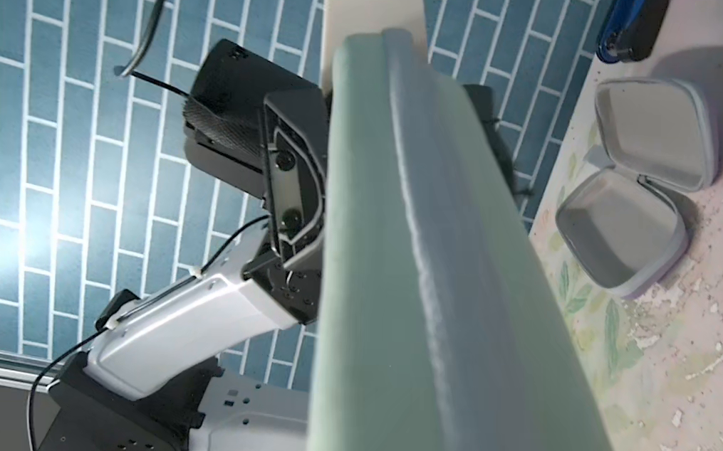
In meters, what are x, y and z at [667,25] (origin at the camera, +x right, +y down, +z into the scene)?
(0.301, -0.185, 0.420)

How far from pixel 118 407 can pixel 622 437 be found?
16.22 inches

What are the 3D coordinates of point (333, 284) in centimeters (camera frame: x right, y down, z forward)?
(-0.4, 0.9, 8.0)

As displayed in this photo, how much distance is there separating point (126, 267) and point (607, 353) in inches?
27.72

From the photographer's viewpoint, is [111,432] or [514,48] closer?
[111,432]

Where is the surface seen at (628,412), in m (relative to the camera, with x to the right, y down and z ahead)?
(0.216, 0.142, 0.356)

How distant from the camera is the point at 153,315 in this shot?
0.404 meters

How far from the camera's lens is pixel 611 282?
1.263 ft

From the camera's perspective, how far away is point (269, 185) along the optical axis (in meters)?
0.285

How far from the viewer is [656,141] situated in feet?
1.290

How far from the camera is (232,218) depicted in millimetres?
772

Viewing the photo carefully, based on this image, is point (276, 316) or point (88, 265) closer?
point (276, 316)

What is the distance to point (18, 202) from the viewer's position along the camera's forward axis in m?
0.798

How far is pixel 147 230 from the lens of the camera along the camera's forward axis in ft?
2.602

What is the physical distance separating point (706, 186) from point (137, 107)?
27.63 inches

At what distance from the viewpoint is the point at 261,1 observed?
0.664 meters

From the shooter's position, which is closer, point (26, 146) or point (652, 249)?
point (652, 249)

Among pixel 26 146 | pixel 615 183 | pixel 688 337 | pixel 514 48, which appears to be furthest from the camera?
pixel 26 146

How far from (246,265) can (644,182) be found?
34.3cm

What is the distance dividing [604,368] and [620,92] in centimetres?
24.3

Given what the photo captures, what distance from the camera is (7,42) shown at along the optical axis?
723mm

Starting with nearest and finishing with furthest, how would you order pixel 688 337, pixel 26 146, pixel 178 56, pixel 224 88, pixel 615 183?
1. pixel 224 88
2. pixel 688 337
3. pixel 615 183
4. pixel 178 56
5. pixel 26 146

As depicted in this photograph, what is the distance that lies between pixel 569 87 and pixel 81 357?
2.061ft
